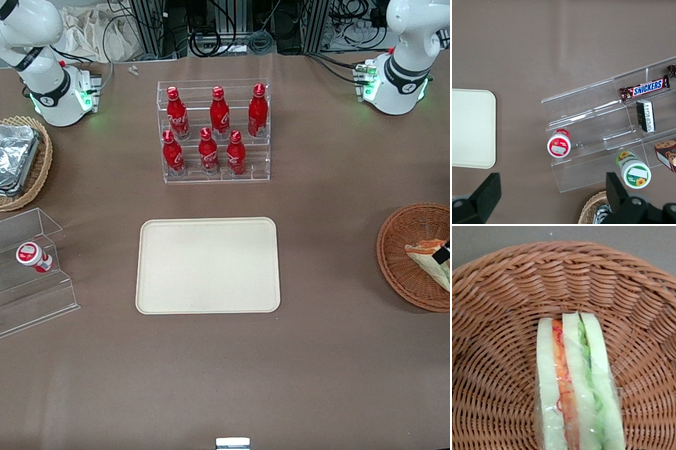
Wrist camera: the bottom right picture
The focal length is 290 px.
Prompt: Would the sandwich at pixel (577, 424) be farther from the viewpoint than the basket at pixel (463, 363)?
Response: No.

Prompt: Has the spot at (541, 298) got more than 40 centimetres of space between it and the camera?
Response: No.

